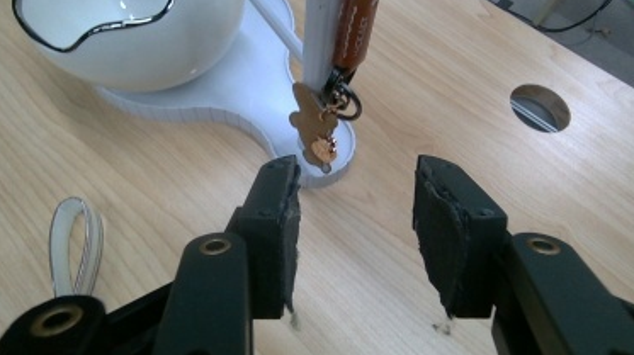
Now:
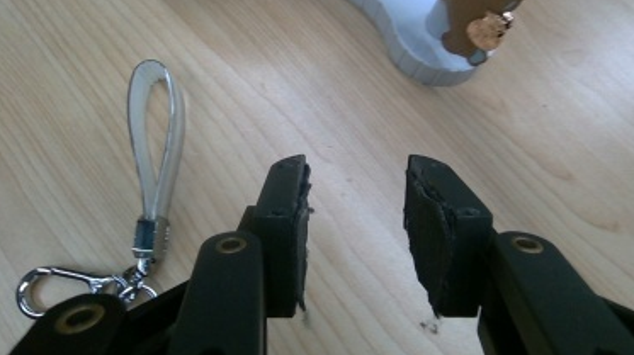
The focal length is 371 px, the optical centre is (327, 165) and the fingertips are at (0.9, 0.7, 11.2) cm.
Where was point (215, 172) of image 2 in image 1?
[127, 284]
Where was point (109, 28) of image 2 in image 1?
[42, 173]
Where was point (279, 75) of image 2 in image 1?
[183, 195]
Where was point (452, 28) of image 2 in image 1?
[305, 147]
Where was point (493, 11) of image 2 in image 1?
[321, 136]
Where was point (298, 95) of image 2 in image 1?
[198, 210]
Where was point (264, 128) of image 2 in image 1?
[170, 240]
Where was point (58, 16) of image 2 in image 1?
[0, 169]
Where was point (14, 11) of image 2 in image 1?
out of view
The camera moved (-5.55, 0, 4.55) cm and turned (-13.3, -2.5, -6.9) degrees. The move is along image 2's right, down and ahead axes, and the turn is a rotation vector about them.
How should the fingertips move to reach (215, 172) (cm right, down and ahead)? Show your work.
Match in image 1: (127, 284)
Lens distortion: small
With the camera's turn undone = (127, 284) rotated by (13.3, 2.5, 6.9) degrees = (147, 171)
Disparity in x = 147 - 215 = -68 px
Pixels from centre = 147 - 327 = -180 px
Depth = (focal length * move right - pixels from centre * move ahead) / disparity = (371 * (-5.55) - (-180) * 4.55) / (-68) = (-2059.05 - (-819)) / (-68) = -1240.05 / (-68) = 18.2 cm
Right of the camera = (x - centre x) * depth / focal length = (215 - 327) * 18.2 / 371 = -5.5 cm
Down from the camera = (y - centre y) * depth / focal length = (172 - 165) * 18.2 / 371 = 0.3 cm
Offset = (right, down, depth) - fingertips = (-5.5, 0.3, 18.2) - (0.9, 0.7, 11.2) = (-6.4, -0.4, 7.0) cm
Between the fingers? no
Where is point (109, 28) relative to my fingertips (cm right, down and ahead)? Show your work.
Match in image 1: (42, 173)
Lens distortion: small
With the camera's turn undone = (42, 173) rotated by (13.3, 2.5, 6.9) degrees = (64, 53)
Disparity in x = 64 - 109 = -45 px
Pixels from centre = 64 - 327 = -263 px
Depth = (focal length * move right - pixels from centre * move ahead) / disparity = (371 * (-5.55) - (-263) * 4.55) / (-45) = (-2059.05 - (-1196.65)) / (-45) = -862.4 / (-45) = 19.2 cm
Right of the camera ≈ -11.4 cm
Down from the camera ≈ -7.2 cm
Offset = (right, down, depth) - fingertips = (-11.4, -7.2, 19.2) - (0.9, 0.7, 11.2) = (-12.3, -7.9, 8.0) cm
Between the fingers? no
